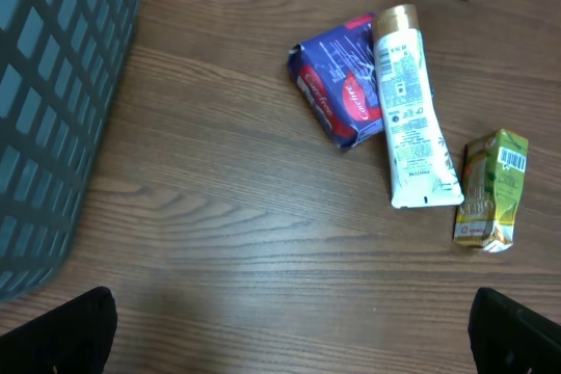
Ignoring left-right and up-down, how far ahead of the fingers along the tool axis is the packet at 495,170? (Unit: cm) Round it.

27 centimetres

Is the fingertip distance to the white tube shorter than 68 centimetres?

Yes

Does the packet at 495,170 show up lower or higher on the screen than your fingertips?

Higher

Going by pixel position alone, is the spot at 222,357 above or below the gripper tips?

Below

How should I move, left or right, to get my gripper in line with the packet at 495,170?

Right

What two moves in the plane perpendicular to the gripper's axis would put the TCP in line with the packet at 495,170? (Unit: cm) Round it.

23 centimetres to the right / 7 centimetres down

